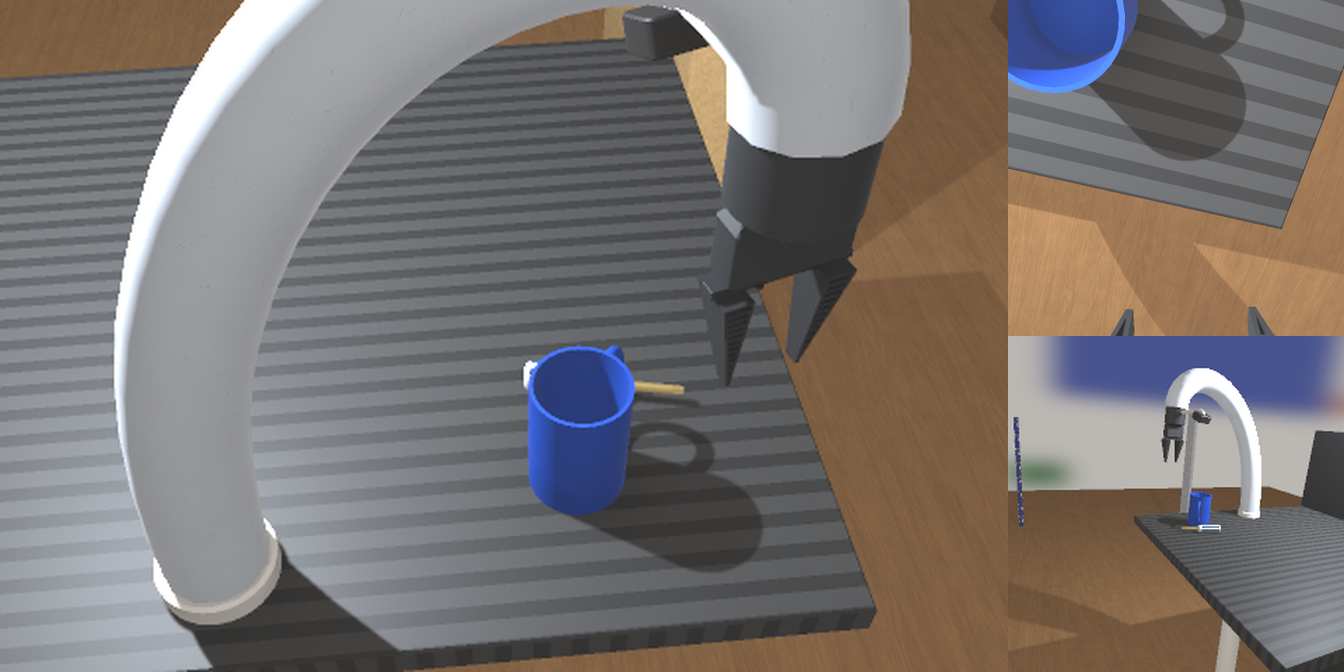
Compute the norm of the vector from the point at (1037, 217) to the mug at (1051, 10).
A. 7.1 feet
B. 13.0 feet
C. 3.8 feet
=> C
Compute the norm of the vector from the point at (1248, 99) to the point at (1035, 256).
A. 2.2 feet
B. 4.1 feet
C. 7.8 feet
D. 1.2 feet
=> B
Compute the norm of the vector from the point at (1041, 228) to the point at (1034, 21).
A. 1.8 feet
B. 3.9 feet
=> B
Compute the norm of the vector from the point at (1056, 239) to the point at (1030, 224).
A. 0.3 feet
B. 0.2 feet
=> A
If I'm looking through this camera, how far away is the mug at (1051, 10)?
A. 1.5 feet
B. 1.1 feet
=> B
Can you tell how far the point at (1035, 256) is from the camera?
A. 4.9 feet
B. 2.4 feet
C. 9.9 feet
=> A
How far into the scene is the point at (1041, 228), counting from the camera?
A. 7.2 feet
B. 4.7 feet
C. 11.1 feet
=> B
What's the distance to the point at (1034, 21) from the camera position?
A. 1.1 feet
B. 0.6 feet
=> A
